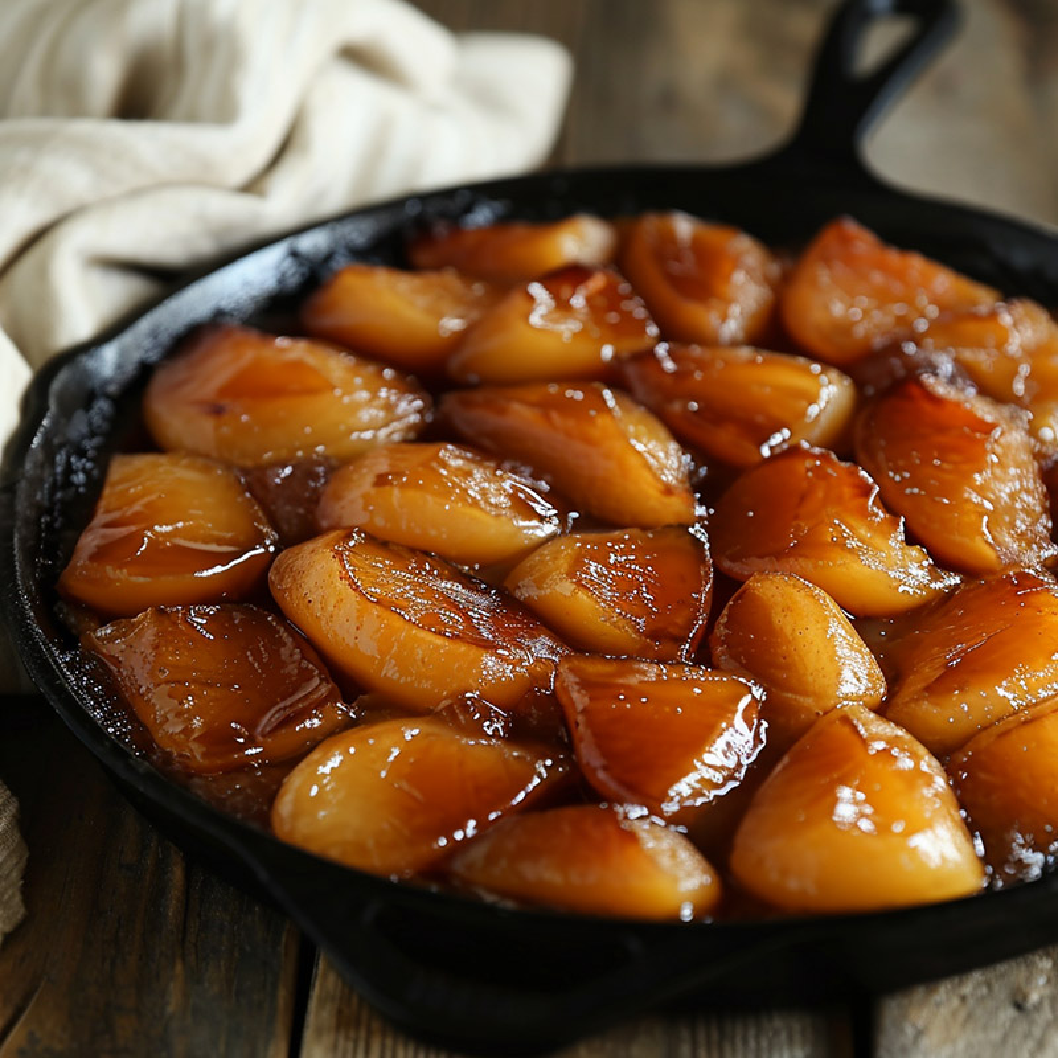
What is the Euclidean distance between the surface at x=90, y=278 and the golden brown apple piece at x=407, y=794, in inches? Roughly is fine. ~9 inches.
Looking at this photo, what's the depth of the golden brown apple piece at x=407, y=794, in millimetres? ~425 millimetres.
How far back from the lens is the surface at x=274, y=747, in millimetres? ~444 millimetres.
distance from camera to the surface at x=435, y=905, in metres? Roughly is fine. ~0.40 metres.
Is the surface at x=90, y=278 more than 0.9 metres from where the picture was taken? Nope.
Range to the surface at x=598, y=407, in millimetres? ~516 millimetres.
